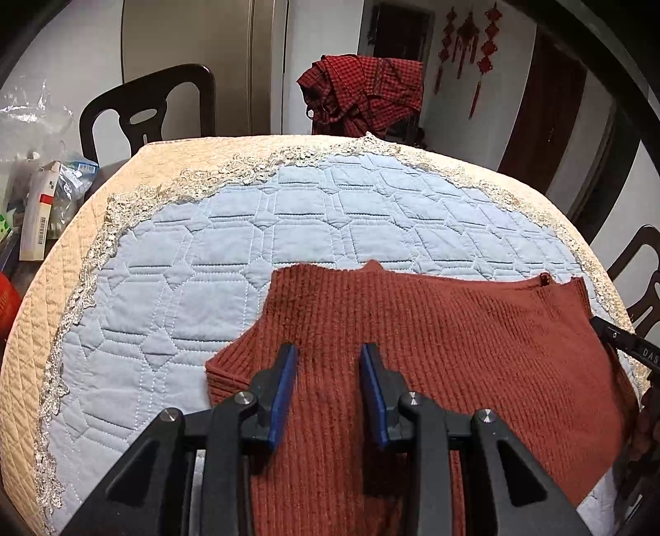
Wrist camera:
camera to the red-and-black checked garment at (363, 95) distance pls 28.6 inches
camera to the round tabletop at (289, 231) distance pls 7.9 inches
camera to the spot at (175, 264) distance pls 6.6 inches
camera to the spot at (231, 345) distance pls 4.9 inches
camera to the spot at (464, 97) distance pls 69.8 inches
